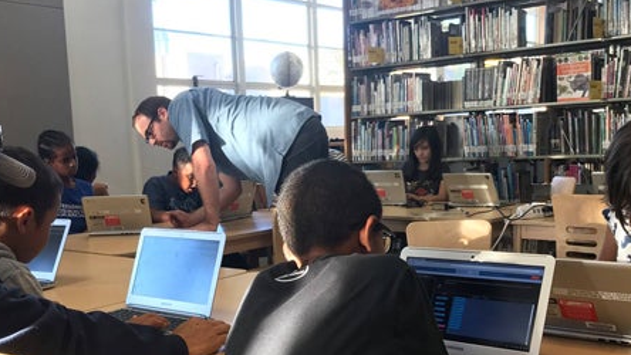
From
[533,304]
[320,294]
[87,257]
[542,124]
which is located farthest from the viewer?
[542,124]

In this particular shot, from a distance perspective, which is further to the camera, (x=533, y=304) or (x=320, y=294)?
(x=533, y=304)

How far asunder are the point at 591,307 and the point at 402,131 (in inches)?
166

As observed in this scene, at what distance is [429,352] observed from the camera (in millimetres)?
1107

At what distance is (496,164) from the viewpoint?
5294 millimetres

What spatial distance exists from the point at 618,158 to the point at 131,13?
5861 millimetres

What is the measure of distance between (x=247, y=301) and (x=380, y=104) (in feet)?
15.1

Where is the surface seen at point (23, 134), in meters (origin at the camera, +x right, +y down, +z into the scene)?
(-1.86, -0.28, 4.25)

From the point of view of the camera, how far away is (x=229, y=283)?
236cm

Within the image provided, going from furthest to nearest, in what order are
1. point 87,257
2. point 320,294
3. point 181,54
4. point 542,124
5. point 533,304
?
1. point 181,54
2. point 542,124
3. point 87,257
4. point 533,304
5. point 320,294

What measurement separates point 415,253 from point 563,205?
69.4 inches

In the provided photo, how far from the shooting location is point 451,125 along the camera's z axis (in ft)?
17.7

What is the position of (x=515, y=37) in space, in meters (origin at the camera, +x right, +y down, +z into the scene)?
(1.46, -1.02, 4.99)

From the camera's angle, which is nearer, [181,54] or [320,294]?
[320,294]

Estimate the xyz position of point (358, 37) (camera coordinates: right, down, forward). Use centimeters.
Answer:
(37, -120, 581)

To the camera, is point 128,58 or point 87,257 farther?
point 128,58

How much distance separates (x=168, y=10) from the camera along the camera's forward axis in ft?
23.5

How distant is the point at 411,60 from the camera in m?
5.53

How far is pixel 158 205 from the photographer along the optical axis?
4182 millimetres

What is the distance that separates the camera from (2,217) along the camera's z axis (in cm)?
165

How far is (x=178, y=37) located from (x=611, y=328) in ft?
21.1

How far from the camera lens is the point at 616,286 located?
1.43 m

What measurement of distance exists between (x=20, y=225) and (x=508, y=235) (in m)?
2.72
